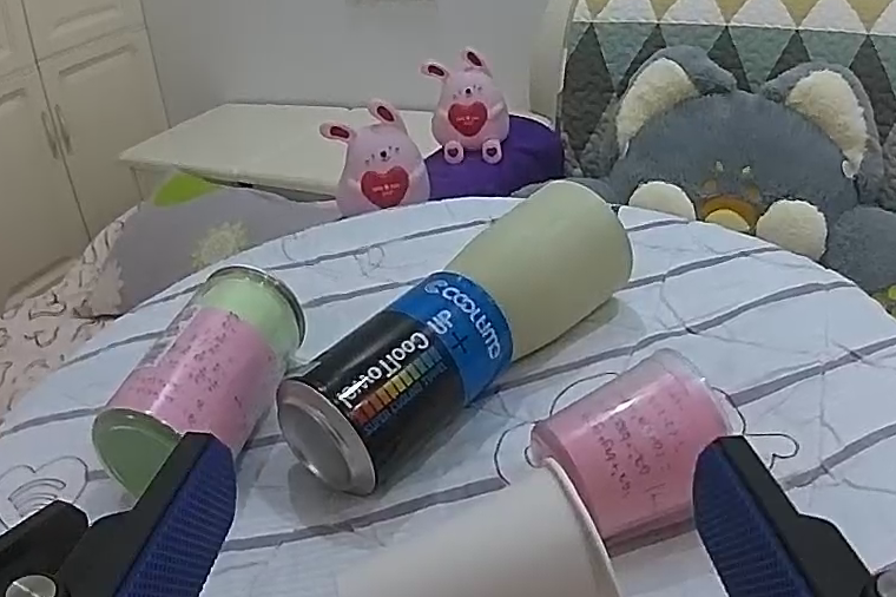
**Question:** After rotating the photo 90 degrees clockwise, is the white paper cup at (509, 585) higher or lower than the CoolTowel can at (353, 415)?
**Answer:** lower

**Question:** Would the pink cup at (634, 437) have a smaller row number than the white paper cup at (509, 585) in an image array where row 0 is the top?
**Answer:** yes

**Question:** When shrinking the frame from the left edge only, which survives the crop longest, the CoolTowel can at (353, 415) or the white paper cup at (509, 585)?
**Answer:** the white paper cup

